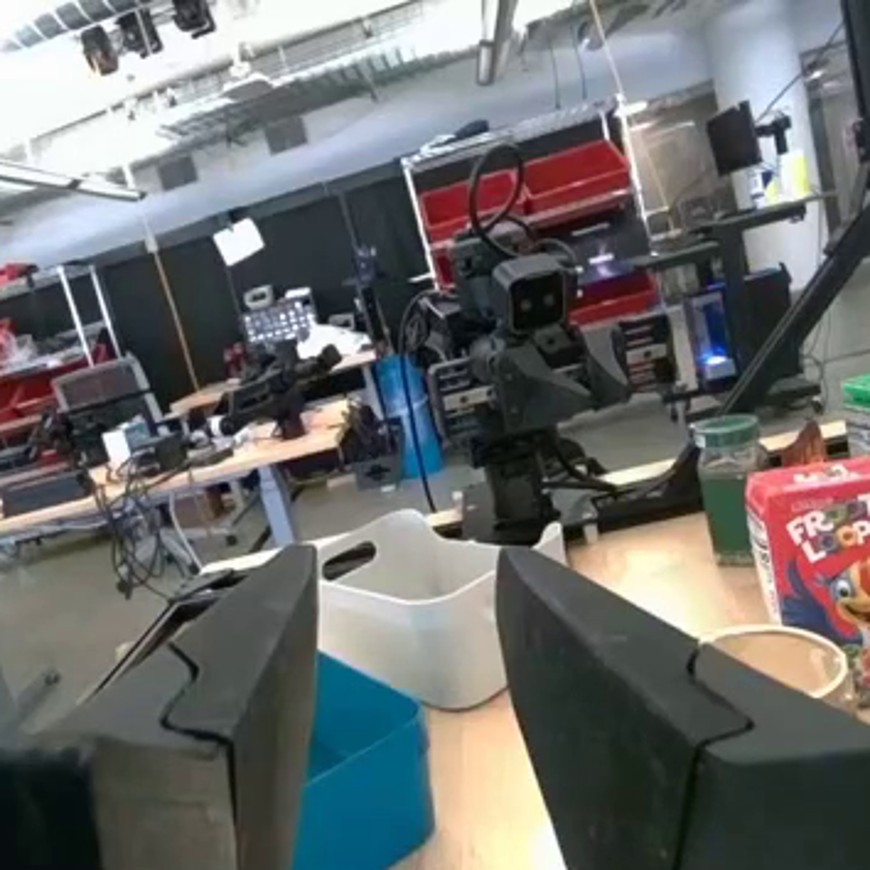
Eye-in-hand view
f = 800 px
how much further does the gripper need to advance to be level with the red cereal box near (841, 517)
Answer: Still 269 mm.
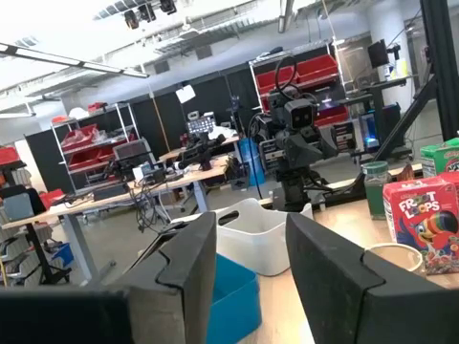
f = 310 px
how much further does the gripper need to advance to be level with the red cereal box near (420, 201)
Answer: Still 269 mm.
